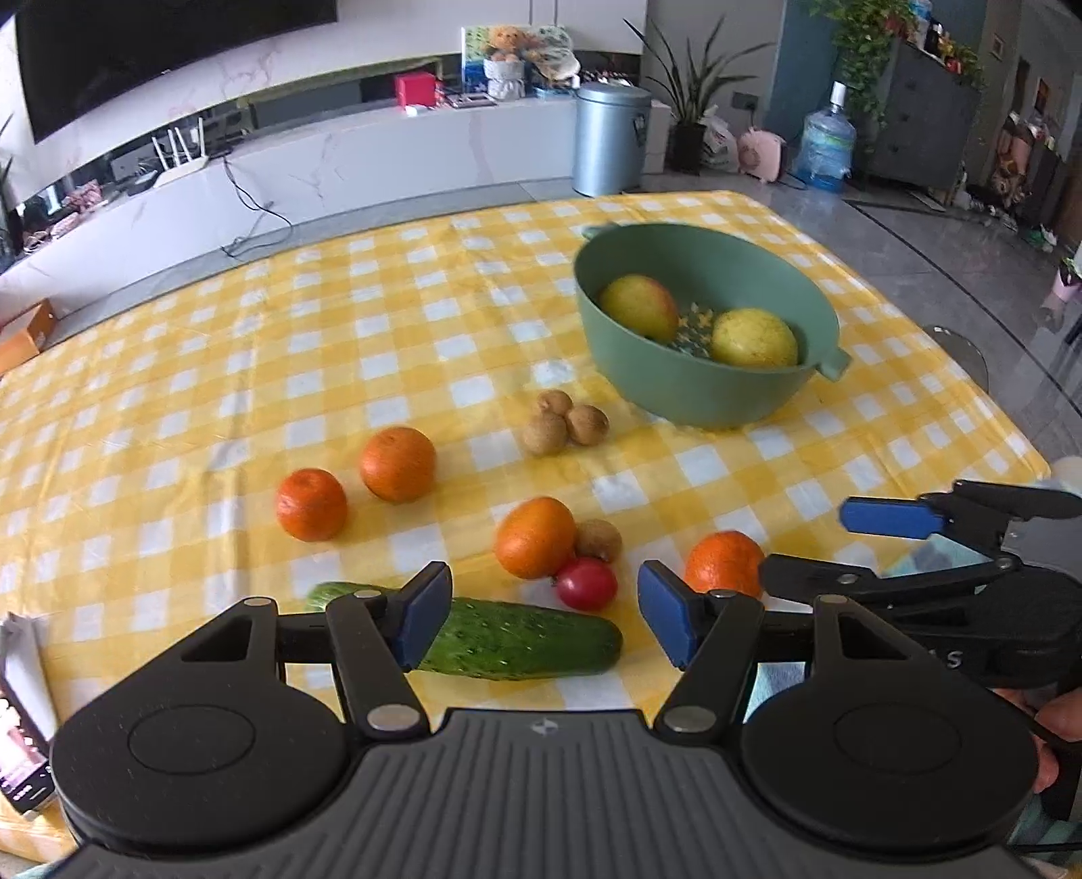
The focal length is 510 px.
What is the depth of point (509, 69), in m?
1.422
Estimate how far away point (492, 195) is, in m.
1.573
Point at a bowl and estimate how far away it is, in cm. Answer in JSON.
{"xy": [711, 270], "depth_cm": 40.8}
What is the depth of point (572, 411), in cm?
32.7
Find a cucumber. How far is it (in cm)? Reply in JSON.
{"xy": [486, 639], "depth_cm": 21.4}
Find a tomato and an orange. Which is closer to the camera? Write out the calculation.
Tomato: pixel (583, 584), depth ≈ 25.1 cm
Orange: pixel (400, 456), depth ≈ 28.1 cm
Compare the depths: 25.1 < 28.1
Closer: tomato
